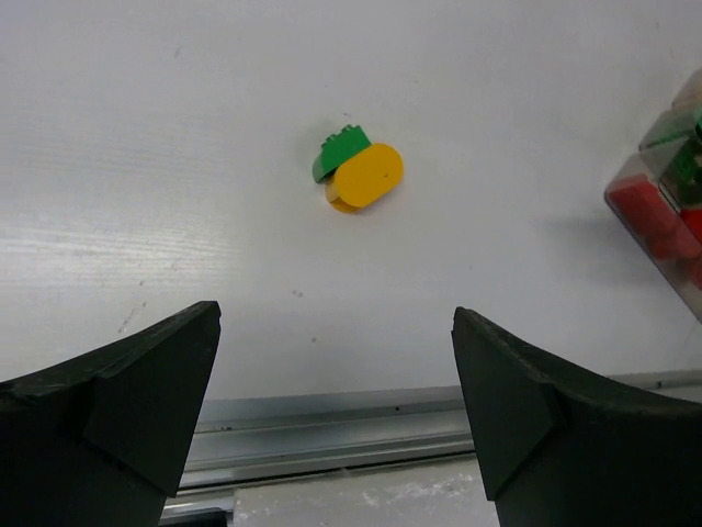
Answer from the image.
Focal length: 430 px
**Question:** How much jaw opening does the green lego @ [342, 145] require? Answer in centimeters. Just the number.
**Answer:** 2.2

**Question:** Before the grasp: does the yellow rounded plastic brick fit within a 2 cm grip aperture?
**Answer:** No

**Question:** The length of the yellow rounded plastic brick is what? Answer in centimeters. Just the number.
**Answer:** 6.7

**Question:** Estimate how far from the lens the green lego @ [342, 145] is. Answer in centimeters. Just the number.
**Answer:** 33.7

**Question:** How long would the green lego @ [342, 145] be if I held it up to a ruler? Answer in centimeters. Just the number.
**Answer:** 4.9

